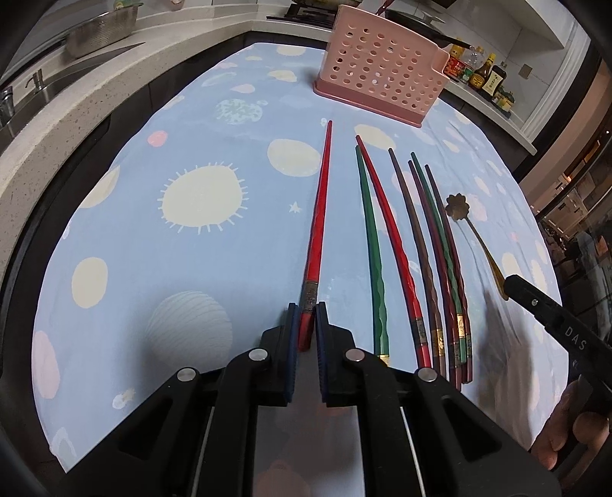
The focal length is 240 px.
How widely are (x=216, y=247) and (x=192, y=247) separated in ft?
0.05

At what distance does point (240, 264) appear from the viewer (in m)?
0.14

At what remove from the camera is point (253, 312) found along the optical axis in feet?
0.41

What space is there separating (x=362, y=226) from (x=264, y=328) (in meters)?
0.10

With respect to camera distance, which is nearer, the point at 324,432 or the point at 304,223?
the point at 324,432

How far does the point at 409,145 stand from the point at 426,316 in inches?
8.75

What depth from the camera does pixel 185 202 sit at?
14.9 cm

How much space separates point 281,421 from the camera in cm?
9.7

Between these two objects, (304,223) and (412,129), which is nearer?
(304,223)

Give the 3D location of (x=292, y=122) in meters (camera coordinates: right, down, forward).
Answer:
(-0.015, -0.133, 0.224)

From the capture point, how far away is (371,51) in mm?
217

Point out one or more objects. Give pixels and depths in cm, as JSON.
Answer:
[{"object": "red chopstick", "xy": [319, 214], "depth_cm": 16.8}]

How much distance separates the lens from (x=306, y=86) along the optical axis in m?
0.29

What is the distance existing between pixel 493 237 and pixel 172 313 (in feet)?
1.08

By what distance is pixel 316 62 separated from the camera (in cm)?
36.2

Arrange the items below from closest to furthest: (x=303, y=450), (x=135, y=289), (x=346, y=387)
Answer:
(x=346, y=387) < (x=303, y=450) < (x=135, y=289)

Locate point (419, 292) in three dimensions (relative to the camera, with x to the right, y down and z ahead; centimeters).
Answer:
(8.2, 3.2, 15.6)

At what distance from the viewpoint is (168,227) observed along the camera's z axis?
13.6 cm
